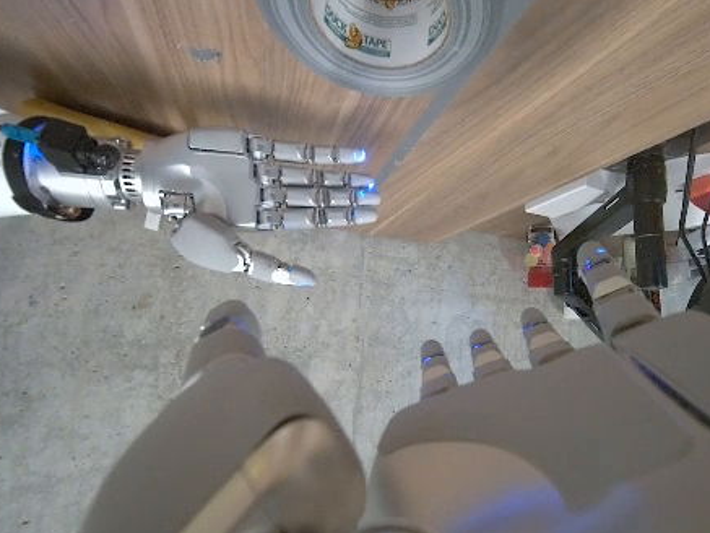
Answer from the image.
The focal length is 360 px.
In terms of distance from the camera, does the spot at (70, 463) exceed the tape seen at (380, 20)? Yep.
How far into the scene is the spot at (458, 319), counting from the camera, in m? 0.941 meters.
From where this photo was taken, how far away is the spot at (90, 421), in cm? 73.2 centimeters.
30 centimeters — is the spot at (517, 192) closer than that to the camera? Nope.
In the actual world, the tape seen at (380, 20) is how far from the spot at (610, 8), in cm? 16.0 centimeters.
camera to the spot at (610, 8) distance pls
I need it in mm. 230 millimeters.
